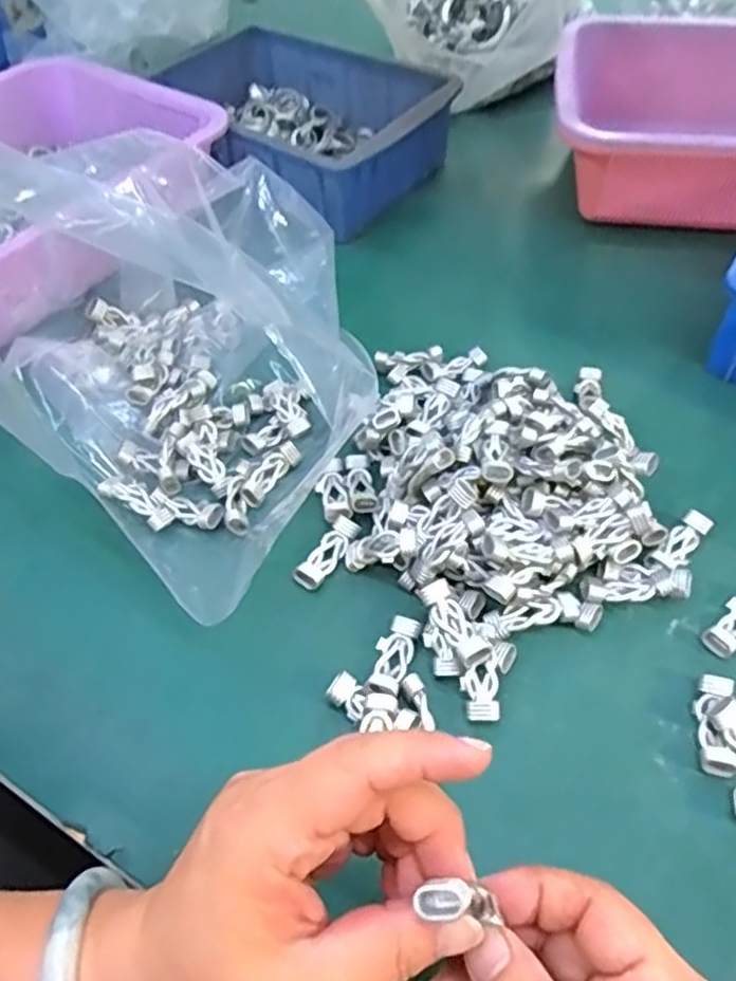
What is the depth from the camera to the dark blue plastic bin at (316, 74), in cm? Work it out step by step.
Edges: (153, 78), (444, 151)
Physical span across the view ≈ 26.2 cm
Span in pixels = √((444 - 153)² + (151 - 78)²) = 300 px
Focal length ≈ 720 px
Depth = focal length × physical span / span in pixels = 720 × 26.2 / 300 = 62.9 cm
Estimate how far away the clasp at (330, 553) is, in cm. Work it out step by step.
Edges: (354, 521), (300, 586)
Physical span across the view ≈ 4.5 cm
Span in pixels = √((354 - 300)² + (586 - 521)²) = 85 px
Depth = focal length × physical span / span in pixels = 720 × 4.5 / 85 = 38.1 cm
